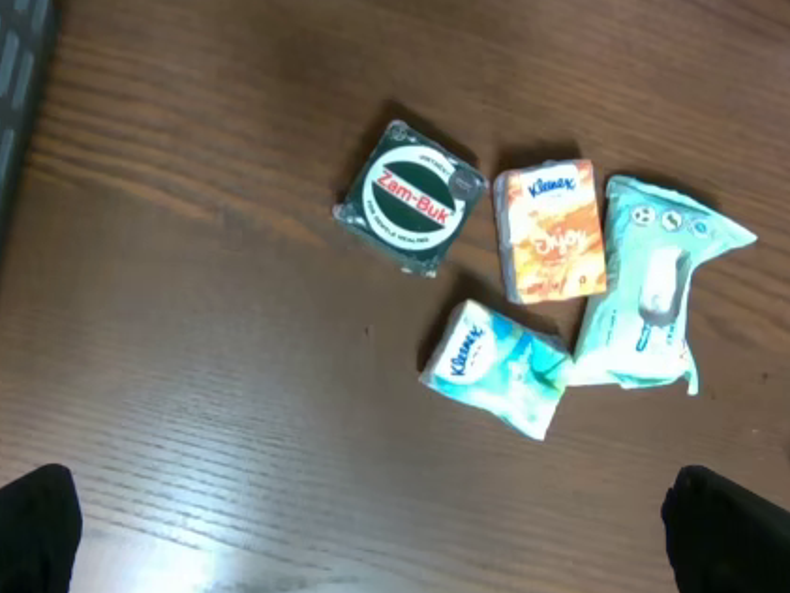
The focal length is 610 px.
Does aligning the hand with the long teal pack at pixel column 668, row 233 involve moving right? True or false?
True.
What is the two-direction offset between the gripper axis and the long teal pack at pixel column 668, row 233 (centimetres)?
right by 16.7; down by 4.8
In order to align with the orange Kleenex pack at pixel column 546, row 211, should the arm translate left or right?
right
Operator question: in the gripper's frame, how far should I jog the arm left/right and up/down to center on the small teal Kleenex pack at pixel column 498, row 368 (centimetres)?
right by 7.0; down by 10.8
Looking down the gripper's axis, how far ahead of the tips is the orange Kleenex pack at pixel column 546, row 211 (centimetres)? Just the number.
24.3
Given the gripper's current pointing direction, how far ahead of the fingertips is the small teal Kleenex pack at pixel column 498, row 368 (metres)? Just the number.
0.200
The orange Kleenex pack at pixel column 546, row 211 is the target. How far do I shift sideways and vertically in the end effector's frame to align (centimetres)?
right by 9.7; down by 3.5
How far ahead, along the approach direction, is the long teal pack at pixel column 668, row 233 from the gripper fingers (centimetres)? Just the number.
24.4
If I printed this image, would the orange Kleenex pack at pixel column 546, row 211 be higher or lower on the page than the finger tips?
Higher.
